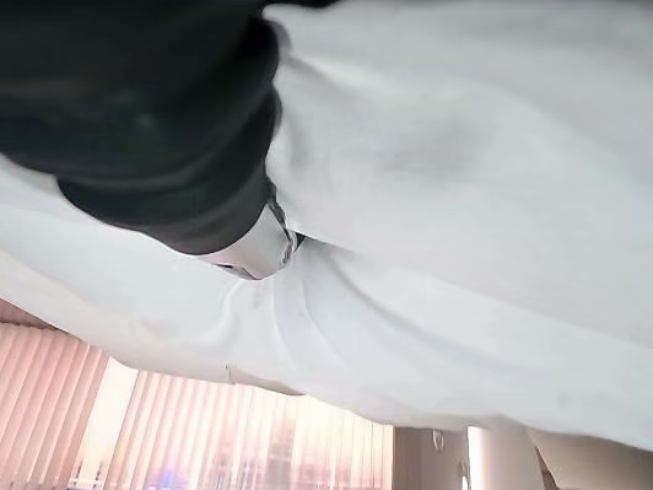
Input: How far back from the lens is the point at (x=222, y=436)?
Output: 171.0 cm
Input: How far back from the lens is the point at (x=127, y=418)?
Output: 163.1 cm
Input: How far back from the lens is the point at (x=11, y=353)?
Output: 159.7 cm
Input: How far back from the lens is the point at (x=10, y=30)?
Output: 9.7 cm
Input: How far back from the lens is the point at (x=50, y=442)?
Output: 151.6 cm
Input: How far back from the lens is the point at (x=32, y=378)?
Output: 158.4 cm
